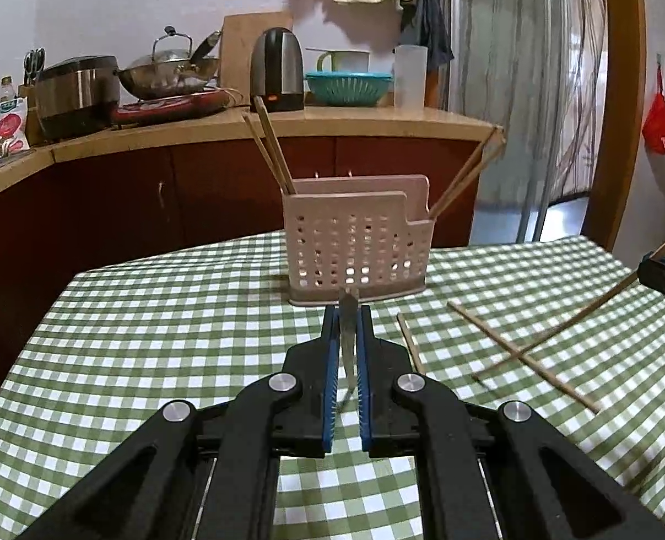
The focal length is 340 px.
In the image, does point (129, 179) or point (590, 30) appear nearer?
point (129, 179)

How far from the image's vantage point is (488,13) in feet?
3.95

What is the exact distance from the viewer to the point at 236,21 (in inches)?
36.87

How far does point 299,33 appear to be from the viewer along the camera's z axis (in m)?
1.01

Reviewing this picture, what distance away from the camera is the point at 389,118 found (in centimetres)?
68.9

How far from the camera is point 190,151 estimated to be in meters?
0.67

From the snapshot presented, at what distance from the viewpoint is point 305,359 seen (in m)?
0.09

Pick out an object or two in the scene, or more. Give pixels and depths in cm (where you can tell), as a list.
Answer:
- green-and-white checked tablecloth [183,318]: 39.9 cm
- pale perforated plastic utensil basket [357,244]: 39.3 cm
- chopstick [349,346]

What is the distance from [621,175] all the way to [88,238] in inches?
101.53

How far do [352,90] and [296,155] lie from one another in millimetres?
367

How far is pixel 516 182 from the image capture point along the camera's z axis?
5.492 feet

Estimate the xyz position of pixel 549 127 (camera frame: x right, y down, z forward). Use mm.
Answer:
(1157, -730, 1419)

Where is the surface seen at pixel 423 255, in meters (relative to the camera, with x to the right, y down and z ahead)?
(0.117, -0.017, 0.427)

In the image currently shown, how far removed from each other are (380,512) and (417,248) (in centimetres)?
30.5

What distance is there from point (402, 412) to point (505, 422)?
0.02 m

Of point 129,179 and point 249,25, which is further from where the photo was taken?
point 249,25

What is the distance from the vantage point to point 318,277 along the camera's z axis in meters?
0.41

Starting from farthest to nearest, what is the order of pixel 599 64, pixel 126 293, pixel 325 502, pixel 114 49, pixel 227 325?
1. pixel 599 64
2. pixel 114 49
3. pixel 126 293
4. pixel 227 325
5. pixel 325 502
